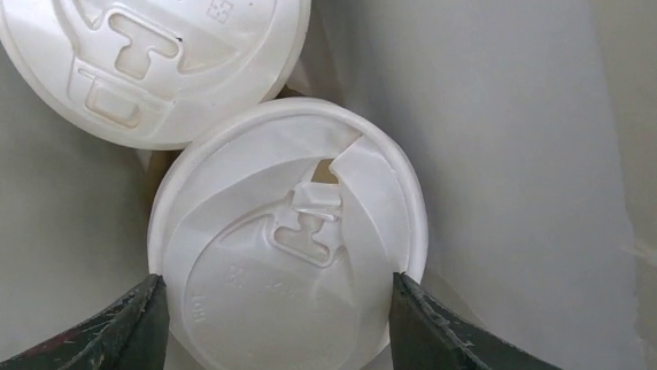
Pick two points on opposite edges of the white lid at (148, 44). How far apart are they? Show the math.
Physical size ≈ 7.8 cm
Endpoints: (4, 44), (301, 44)
Apparent size = 301 − 4 = 297 px
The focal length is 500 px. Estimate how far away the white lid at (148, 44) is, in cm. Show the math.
Distance from the camera = focal length × physical size ÷ apparent size = 500 × 7.8 ÷ 297 = 13.1 cm
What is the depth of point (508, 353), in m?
0.089
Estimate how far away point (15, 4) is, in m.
0.124
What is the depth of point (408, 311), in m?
0.121
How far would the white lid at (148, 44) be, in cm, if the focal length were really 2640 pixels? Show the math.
Distance from the camera = focal length × physical size ÷ apparent size = 2640 × 7.8 ÷ 297 = 69.3 cm
